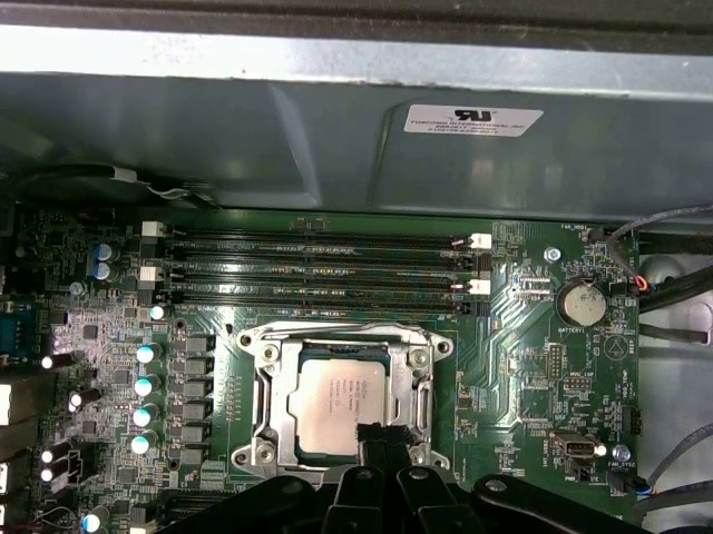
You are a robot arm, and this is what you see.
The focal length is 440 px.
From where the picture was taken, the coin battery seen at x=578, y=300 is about 207 mm away.
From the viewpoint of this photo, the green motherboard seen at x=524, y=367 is 211 mm away.
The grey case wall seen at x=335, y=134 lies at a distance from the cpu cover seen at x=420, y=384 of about 130 mm.
